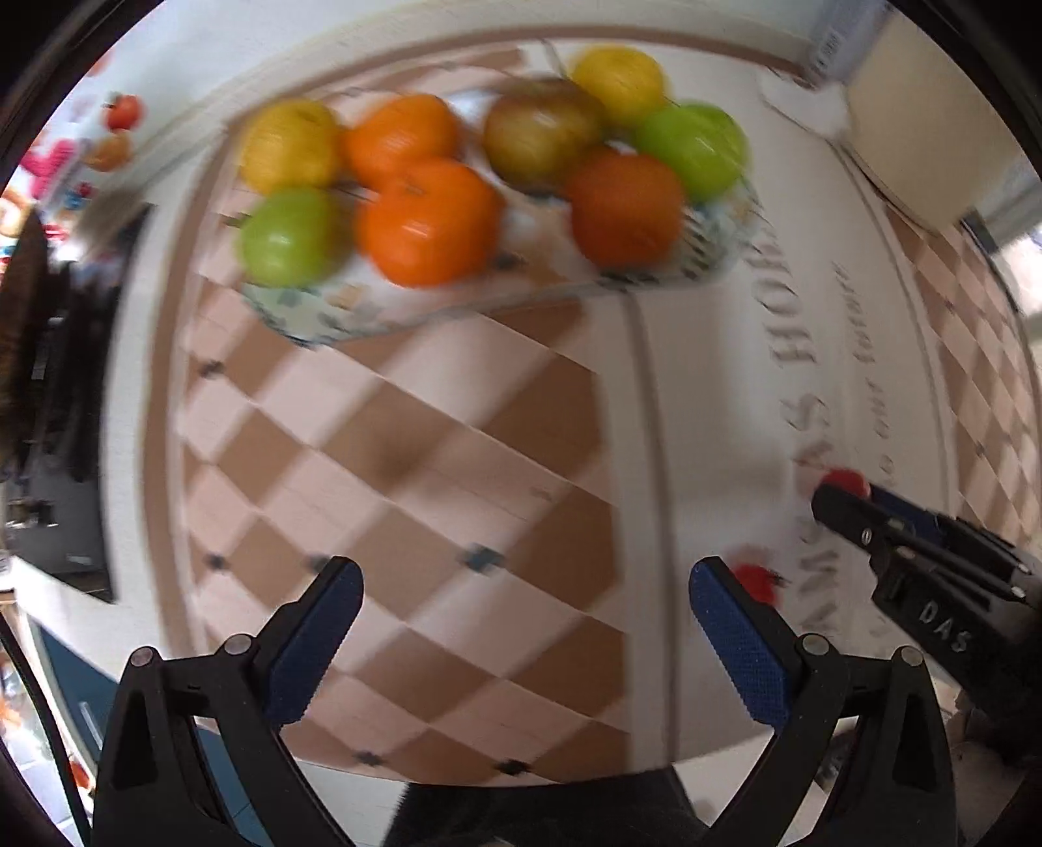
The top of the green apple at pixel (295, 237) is 0.06 meters above the table.
